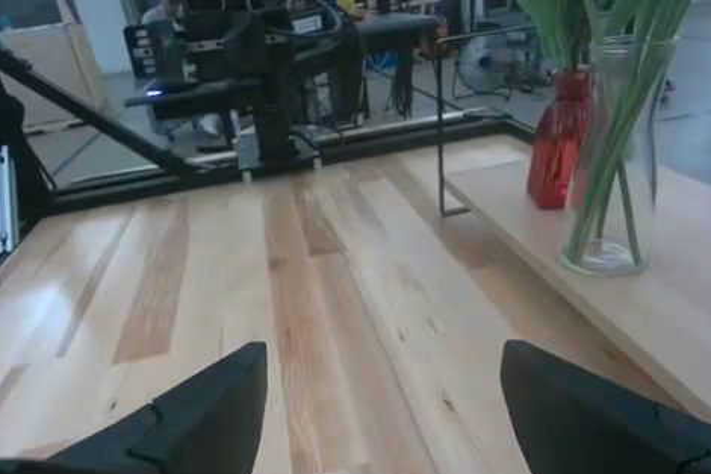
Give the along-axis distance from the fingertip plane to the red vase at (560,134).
about 32.5 centimetres
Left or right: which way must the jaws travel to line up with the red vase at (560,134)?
right
